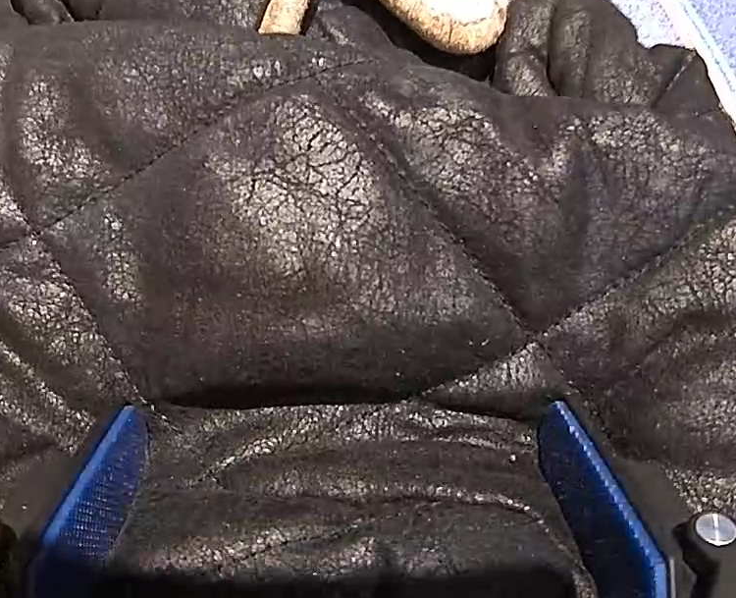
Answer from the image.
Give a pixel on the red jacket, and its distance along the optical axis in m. I don't see the red jacket anywhere in the frame.
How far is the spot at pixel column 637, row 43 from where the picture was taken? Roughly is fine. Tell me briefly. Around 0.17 m.
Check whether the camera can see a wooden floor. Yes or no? No
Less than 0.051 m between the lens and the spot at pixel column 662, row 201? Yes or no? No
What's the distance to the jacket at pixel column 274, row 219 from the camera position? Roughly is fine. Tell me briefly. Somewhere near 0.11 m.
